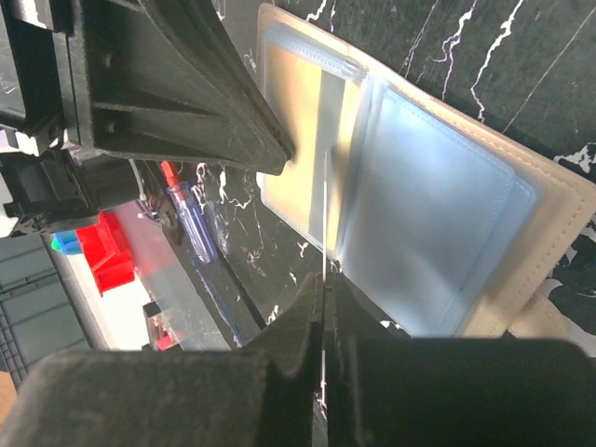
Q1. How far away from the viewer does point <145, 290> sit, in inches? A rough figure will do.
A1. 37

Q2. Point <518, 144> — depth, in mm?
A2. 108

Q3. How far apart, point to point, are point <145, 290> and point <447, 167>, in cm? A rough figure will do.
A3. 93

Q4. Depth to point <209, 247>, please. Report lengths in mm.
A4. 389

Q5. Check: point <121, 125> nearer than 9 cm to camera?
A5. No.

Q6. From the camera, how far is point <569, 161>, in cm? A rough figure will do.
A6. 10

